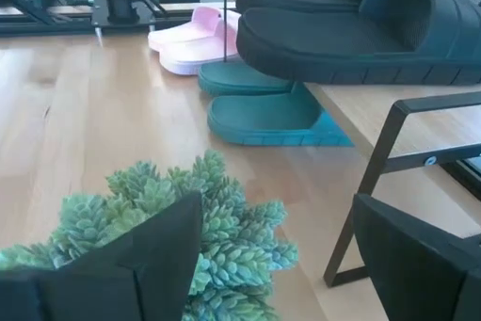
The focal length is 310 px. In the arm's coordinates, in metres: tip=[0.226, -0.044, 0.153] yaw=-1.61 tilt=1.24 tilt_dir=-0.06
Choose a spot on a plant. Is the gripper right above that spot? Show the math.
Plant: at (244, 253)
Where the gripper would land: (268, 284)
Offset right in the picture: about -0.012 m
Offset up in the picture: about 0.013 m
Picture right, in the arm's axes = (cos(yaw), sin(yaw)) = (cos(-1.61), sin(-1.61)) = (-0.039, -0.999)
Picture up, in the arm's axes = (-sin(yaw), cos(yaw)) = (0.999, -0.039)
Move = offset right * picture right + offset up * picture up = -0.012 * (-0.039, -0.999) + 0.013 * (0.999, -0.039) = (0.013, 0.011) m
Goal = tip + move = (0.226, -0.044) + (0.013, 0.011) = (0.239, -0.033) m
Length of the move = sqrt(0.013^2 + 0.011^2) = 0.017 m
Lined up (within 0.02 m)? 0.017 < 0.02, so yes
